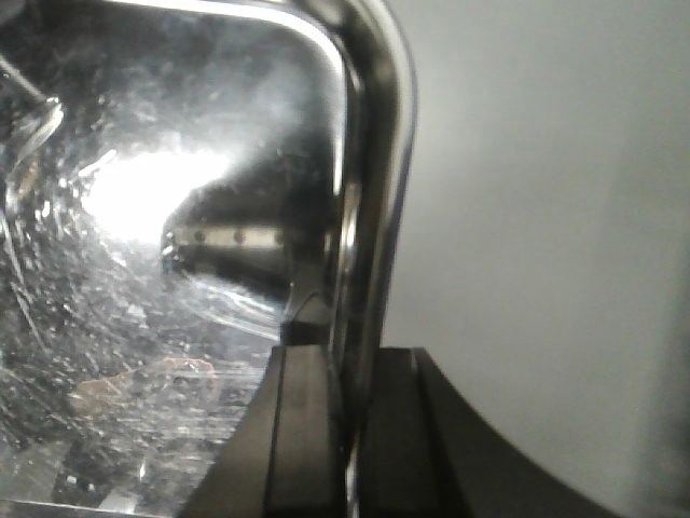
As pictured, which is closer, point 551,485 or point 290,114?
point 551,485

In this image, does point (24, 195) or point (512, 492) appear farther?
point (24, 195)

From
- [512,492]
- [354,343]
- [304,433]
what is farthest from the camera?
[354,343]

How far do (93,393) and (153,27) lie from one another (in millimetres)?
104

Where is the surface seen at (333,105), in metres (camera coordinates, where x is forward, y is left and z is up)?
(0.136, 0.003, 0.035)

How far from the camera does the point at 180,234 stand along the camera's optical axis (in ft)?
0.483

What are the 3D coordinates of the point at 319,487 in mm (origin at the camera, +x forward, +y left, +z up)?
(74, 3, -34)

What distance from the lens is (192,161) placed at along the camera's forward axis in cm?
14.7

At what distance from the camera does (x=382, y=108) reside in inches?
5.63

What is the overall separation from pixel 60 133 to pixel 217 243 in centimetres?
4.9

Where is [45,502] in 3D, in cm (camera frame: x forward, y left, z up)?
(15.6, 8.7, -7.6)

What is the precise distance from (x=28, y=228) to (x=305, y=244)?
0.243 ft

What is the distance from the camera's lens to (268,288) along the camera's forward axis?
15.3 centimetres

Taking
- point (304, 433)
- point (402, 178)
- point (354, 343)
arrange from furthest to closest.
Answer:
point (402, 178), point (354, 343), point (304, 433)

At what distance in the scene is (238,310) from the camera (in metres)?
0.157

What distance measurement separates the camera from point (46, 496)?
157 millimetres

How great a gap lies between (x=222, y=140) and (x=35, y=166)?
0.162ft

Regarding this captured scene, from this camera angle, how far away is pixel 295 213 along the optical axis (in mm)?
149

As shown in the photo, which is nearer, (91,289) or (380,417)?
(380,417)

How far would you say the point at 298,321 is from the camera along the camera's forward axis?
14.2 centimetres

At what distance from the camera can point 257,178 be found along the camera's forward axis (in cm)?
14.7

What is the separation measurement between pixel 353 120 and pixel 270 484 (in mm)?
91

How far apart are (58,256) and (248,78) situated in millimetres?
74
